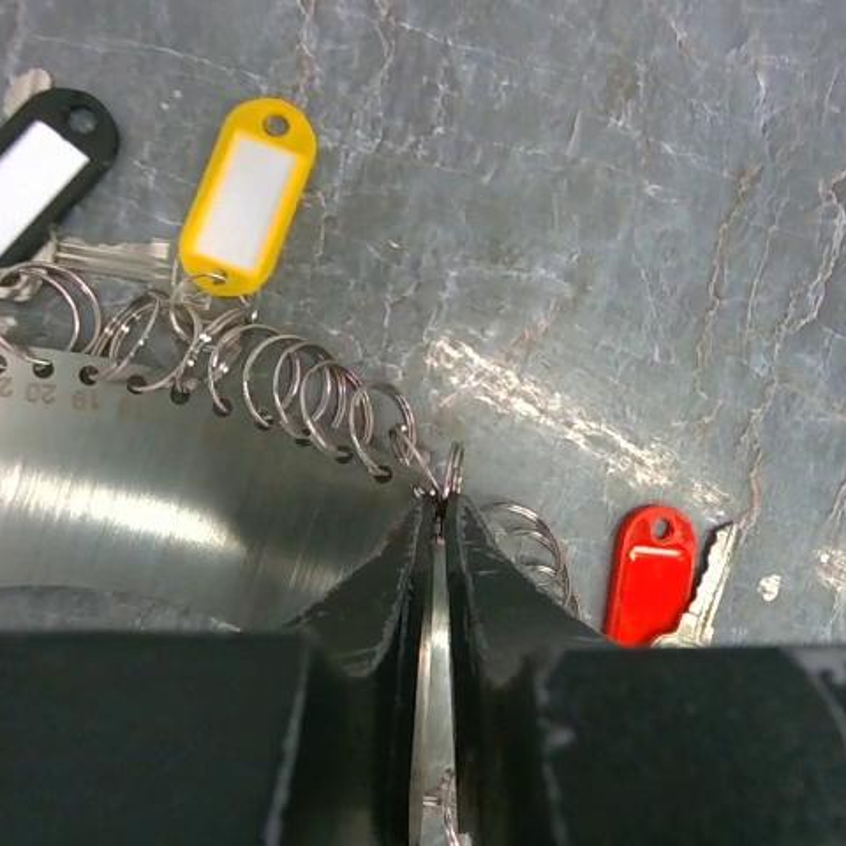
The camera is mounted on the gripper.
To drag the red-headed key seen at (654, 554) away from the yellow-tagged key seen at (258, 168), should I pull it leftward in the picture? No
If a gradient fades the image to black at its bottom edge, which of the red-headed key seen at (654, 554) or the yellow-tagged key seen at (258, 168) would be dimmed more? The red-headed key
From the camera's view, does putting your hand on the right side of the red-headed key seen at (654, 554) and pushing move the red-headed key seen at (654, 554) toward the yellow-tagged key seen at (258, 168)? Yes
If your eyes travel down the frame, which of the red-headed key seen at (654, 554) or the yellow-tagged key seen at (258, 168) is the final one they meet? The red-headed key
